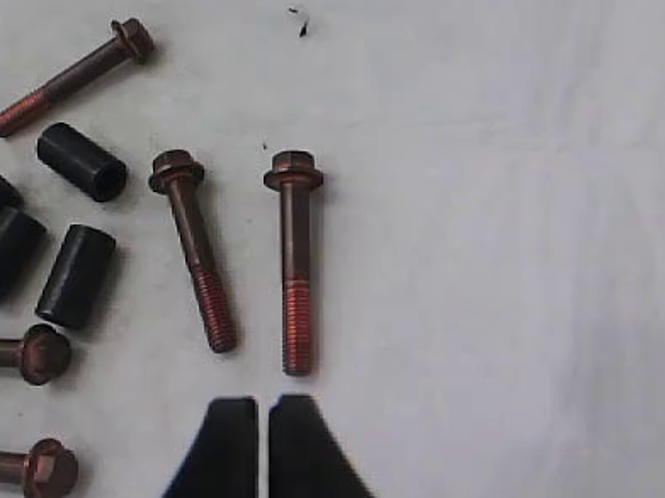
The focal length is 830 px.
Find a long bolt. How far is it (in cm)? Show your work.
Location: (131, 45)
Edge pixels: (7, 107), (146, 32)
Size in pixels = √((146 − 7)² + (107 − 32)²) = 158 px
True size ≈ 7.4 cm
Depth = focal length × true size / size in pixels = 830 × 7.4 / 158 = 38.9 cm
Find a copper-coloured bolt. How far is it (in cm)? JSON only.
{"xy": [41, 352], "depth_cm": 31.0}
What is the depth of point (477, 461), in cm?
26.5
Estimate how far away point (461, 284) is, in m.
0.30
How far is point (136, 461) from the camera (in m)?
0.30
